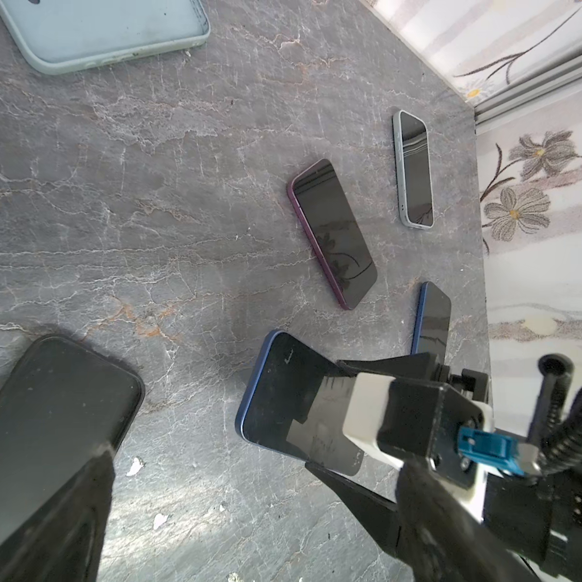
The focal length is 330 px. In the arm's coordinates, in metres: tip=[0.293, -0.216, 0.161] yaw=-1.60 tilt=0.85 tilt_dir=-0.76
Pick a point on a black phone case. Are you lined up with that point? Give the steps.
Black phone case: pixel (30, 444)
Spot straight below the gripper: (113, 395)
Offset right in the image ≈ -0.043 m
Offset up in the image ≈ -0.020 m
Image right, in the arm's axes = (cos(yaw), sin(yaw)) = (cos(-1.60), sin(-1.60)) = (-0.029, -1.000)
Image up, in the arm's axes = (-sin(yaw), cos(yaw)) = (1.000, -0.029)
Move = offset right · image right + offset up · image up = -0.043 · (-0.029, -1.000) + (-0.020) · (1.000, -0.029) = (-0.019, 0.044) m
Goal = tip + move = (0.293, -0.216) + (-0.019, 0.044) = (0.274, -0.172) m
Length of the move = √((-0.019)² + 0.044²) = 0.048 m
Lined up (within 0.02 m)? 0.048 ≥ 0.02, so no
